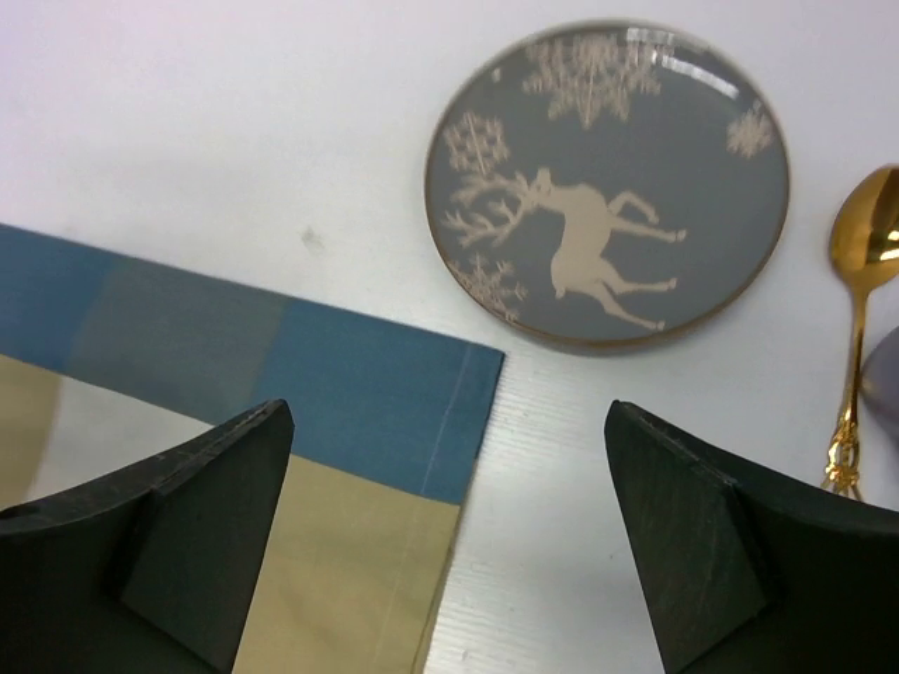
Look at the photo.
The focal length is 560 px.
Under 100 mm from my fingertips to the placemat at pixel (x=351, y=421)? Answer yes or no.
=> No.
